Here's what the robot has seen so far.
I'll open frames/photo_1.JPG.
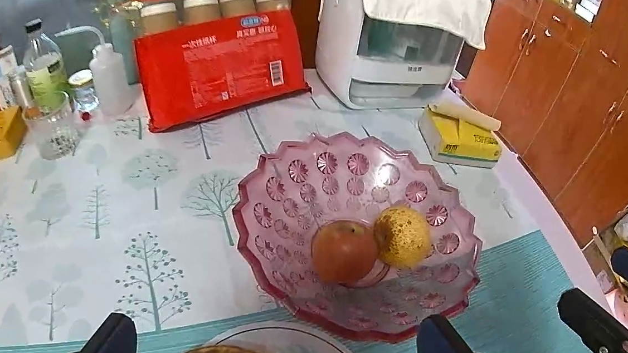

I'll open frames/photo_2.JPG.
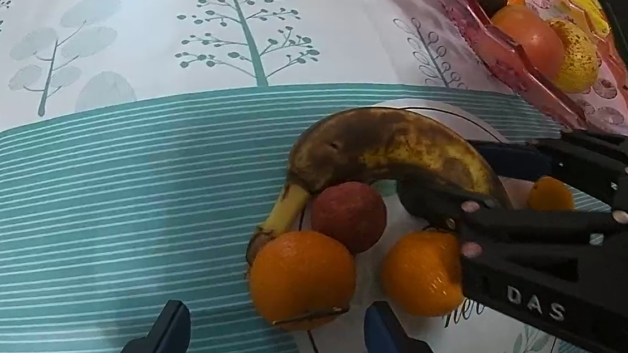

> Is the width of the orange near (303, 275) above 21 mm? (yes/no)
yes
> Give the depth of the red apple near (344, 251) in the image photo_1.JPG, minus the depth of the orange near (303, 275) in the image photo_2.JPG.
225 mm
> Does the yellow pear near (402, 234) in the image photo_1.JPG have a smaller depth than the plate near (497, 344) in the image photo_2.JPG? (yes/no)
no
